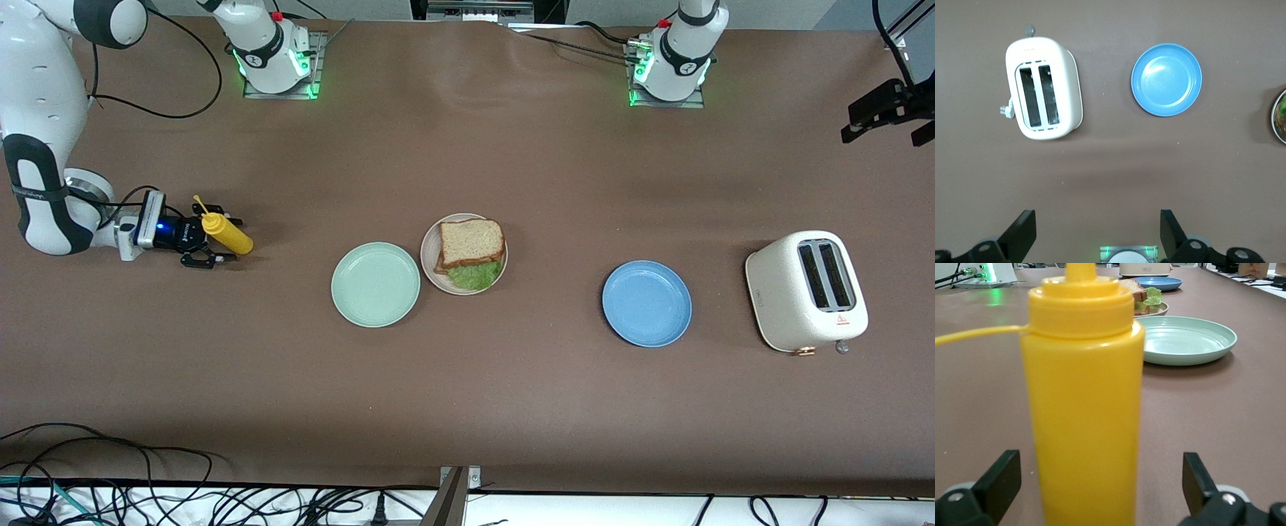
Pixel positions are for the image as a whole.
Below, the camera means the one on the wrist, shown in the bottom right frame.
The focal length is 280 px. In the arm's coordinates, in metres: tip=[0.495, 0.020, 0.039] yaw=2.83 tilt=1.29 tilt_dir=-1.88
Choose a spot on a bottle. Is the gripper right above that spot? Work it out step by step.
Bottle: pixel (1083, 399)
Going straight down, the gripper lands at: (1106, 513)
Error right in the picture ≈ -0.001 m
Error up in the picture ≈ -0.049 m (measured in the arm's xy plane; from this camera angle, the point appears above the landing spot)
Picture right, in the arm's axes = (cos(yaw), sin(yaw)) = (cos(2.83), sin(2.83)) = (-0.952, 0.307)
Picture up, in the arm's axes = (-sin(yaw), cos(yaw)) = (-0.307, -0.952)
Move = error right × picture right + error up × picture up = -0.001 × (-0.952, 0.307) + (-0.049) × (-0.307, -0.952) = (0.016, 0.046) m
Goal = tip + move = (0.495, 0.020) + (0.016, 0.046) = (0.511, 0.066) m
Length of the move = √(0.016² + 0.046²) = 0.049 m
Lined up (within 0.02 m)? 0.049 ≥ 0.02, so no
